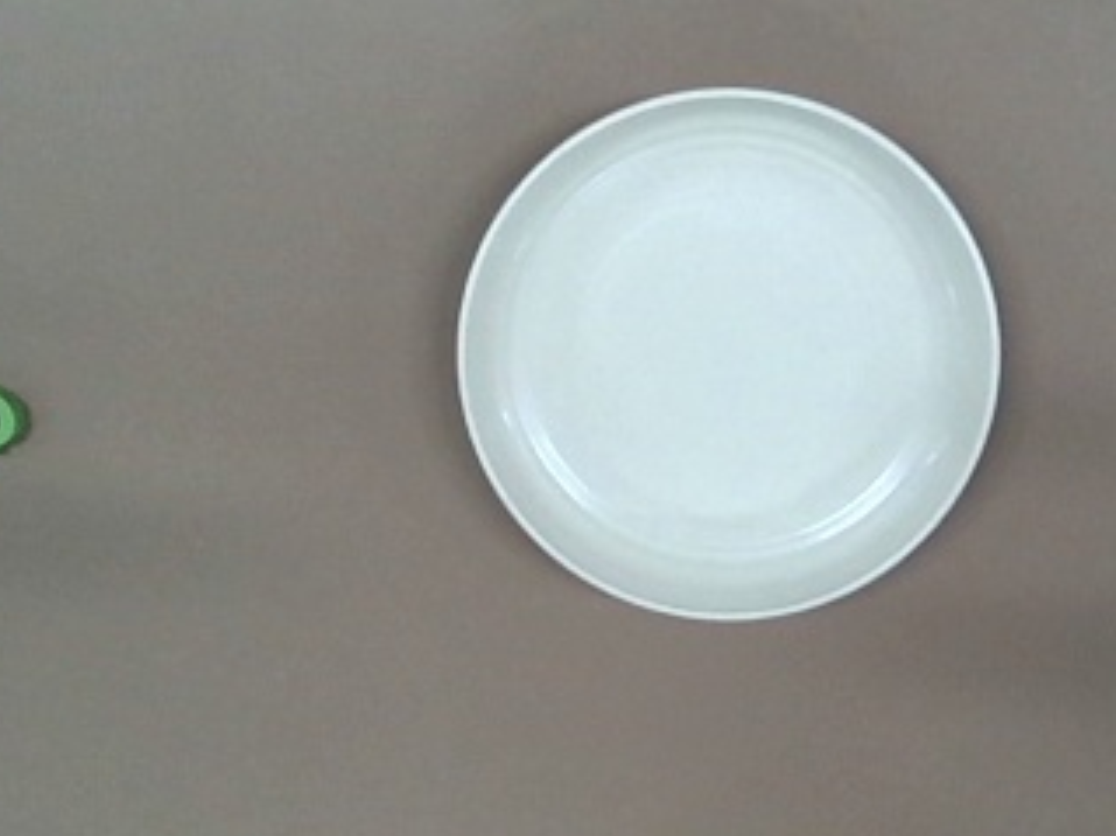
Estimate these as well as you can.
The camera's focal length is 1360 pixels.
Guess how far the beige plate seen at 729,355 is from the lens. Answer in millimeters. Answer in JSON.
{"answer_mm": 517}

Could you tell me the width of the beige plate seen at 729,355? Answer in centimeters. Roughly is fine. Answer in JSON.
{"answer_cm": 20}

